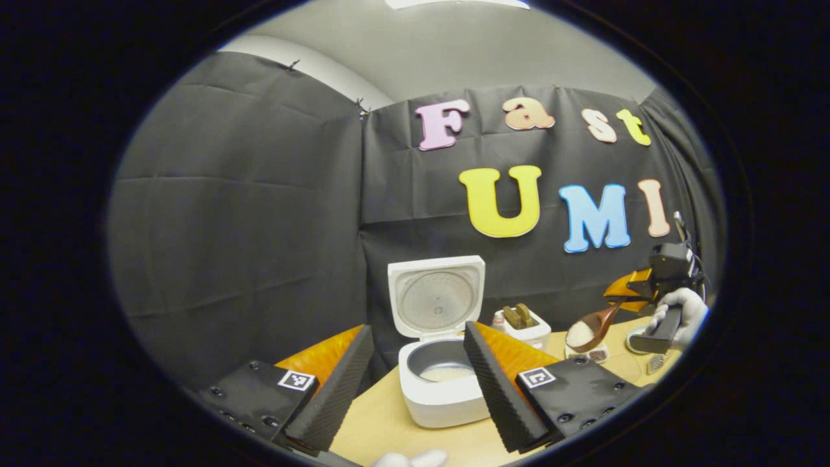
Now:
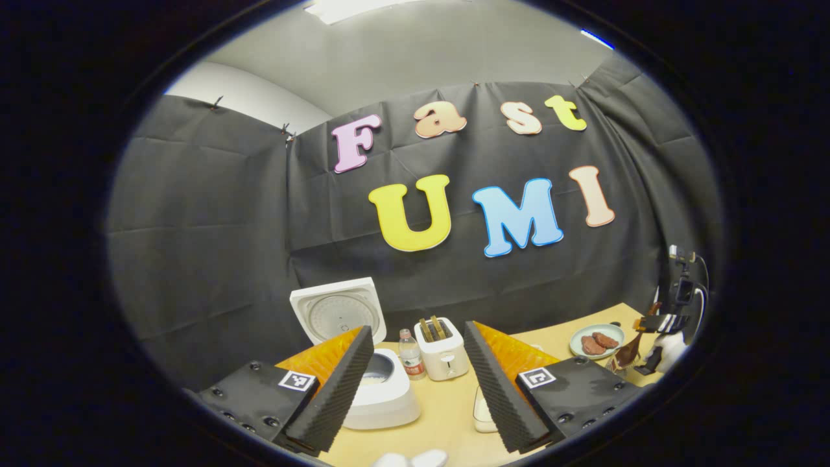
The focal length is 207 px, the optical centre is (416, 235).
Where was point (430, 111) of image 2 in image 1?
[519, 105]
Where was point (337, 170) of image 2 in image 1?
[422, 147]
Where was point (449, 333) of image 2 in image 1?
[535, 321]
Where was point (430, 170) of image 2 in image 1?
[522, 161]
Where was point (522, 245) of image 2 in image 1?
[597, 245]
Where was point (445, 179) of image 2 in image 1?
[537, 170]
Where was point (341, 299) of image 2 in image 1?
[445, 277]
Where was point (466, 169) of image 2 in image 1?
[553, 165]
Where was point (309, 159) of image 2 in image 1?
[389, 134]
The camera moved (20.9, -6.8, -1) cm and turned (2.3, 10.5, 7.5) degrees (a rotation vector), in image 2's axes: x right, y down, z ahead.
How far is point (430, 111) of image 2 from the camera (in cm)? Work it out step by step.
Match in image 1: (519, 105)
Lens distortion: too large to triangulate
Depth ≈ 91.0 cm
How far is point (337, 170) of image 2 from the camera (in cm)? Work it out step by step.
Match in image 1: (422, 147)
Lens distortion: too large to triangulate
Depth ≈ 100.5 cm
